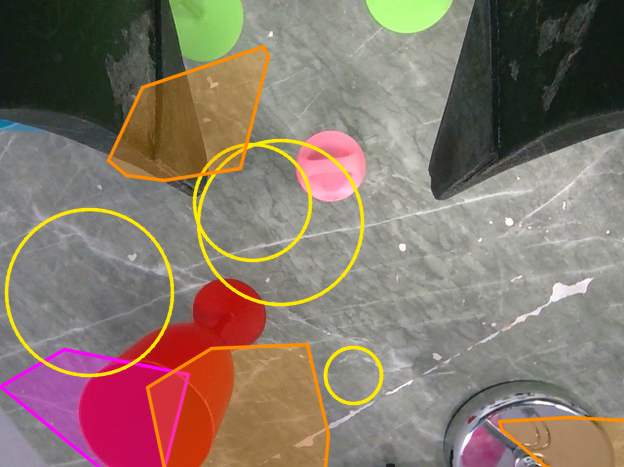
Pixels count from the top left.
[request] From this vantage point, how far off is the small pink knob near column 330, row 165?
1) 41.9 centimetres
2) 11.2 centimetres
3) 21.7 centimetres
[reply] 3
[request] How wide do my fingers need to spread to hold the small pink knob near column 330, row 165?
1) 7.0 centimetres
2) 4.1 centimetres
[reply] 2
